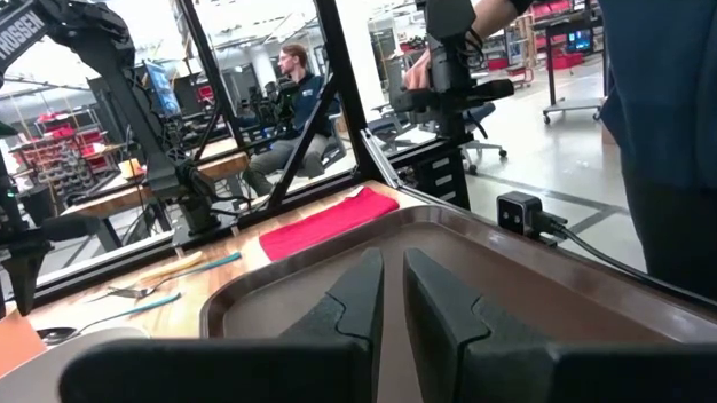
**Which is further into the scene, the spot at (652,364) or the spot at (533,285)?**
the spot at (533,285)

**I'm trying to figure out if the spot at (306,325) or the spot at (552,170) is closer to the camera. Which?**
the spot at (306,325)

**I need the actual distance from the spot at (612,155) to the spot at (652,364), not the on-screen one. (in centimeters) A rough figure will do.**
335 cm

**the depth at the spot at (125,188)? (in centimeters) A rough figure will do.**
168 cm

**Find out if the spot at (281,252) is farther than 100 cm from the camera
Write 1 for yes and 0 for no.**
0

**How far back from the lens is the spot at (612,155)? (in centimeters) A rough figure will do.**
277 cm

